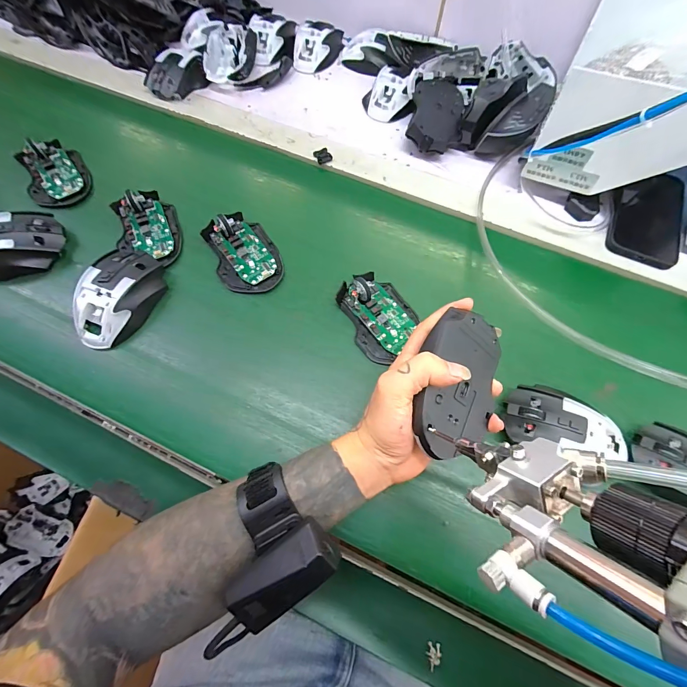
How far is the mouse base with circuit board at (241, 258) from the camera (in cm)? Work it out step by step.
Edges: (227, 214), (261, 293)
True size ~ 10.3 cm
Apparent size = sqrt((261 - 227)**2 + (293 - 214)**2) = 86 px
Focal length ~ 340 px
Depth = focal length * true size / apparent size = 340 * 10.3 / 86 = 40.7 cm
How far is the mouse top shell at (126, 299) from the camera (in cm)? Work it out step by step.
Edges: (116, 249), (116, 346)
True size ~ 10.6 cm
Apparent size = 346 - 249 = 97 px
Depth = focal length * true size / apparent size = 340 * 10.6 / 97 = 37.2 cm
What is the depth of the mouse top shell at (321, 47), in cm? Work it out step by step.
Edges: (313, 21), (313, 74)
True size ~ 8.8 cm
Apparent size = 74 - 21 = 53 px
Depth = focal length * true size / apparent size = 340 * 8.8 / 53 = 56.5 cm
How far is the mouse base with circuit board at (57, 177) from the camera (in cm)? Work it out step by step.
Edges: (14, 154), (90, 193)
True size ~ 11.2 cm
Apparent size = sqrt((90 - 14)**2 + (193 - 154)**2) = 85 px
Depth = focal length * true size / apparent size = 340 * 11.2 / 85 = 44.8 cm
